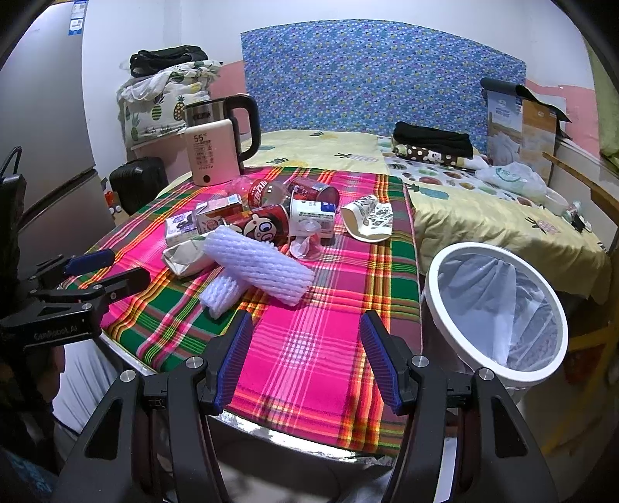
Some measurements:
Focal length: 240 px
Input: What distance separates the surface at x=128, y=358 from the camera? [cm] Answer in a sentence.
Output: From the lens, the surface at x=128, y=358 is about 18.3 cm away.
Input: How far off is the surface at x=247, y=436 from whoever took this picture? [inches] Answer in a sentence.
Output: Relative to the camera, the surface at x=247, y=436 sits at a depth of 5.7 in.
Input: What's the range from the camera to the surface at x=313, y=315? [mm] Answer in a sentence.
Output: The surface at x=313, y=315 lies at roughly 228 mm from the camera.
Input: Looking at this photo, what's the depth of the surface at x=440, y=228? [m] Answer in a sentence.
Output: The surface at x=440, y=228 appears at a camera distance of 0.569 m.
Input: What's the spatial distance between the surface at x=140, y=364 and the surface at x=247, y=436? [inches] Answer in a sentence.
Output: Measured point to point, the surface at x=140, y=364 and the surface at x=247, y=436 are 5.0 in apart.
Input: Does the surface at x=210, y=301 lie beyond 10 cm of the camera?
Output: yes
